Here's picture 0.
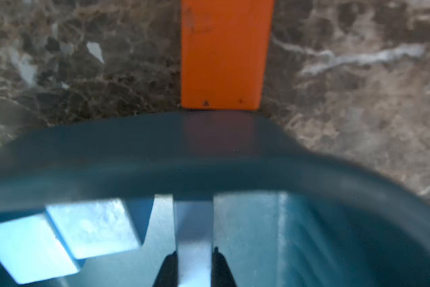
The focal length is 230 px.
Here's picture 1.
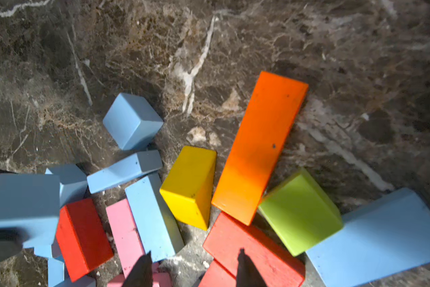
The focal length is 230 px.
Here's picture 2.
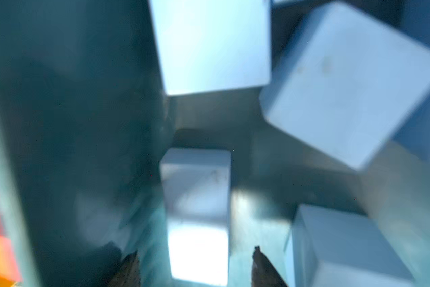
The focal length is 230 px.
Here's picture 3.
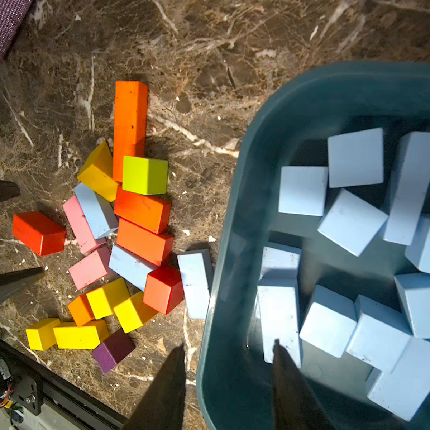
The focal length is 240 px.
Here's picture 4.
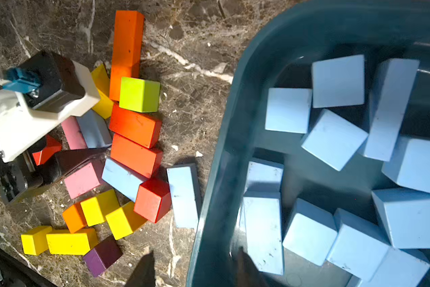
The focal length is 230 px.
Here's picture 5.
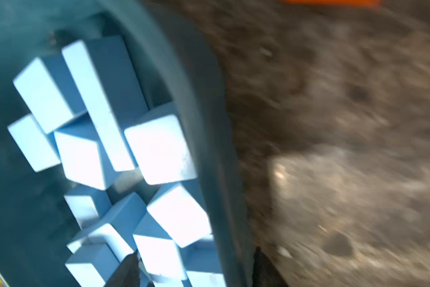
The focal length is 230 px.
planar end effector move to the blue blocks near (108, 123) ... left 4 cm, up 5 cm
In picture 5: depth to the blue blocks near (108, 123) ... 11 cm
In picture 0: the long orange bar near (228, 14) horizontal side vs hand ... right
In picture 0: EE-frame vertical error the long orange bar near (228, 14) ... up 9 cm
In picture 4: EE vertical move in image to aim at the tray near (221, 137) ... up
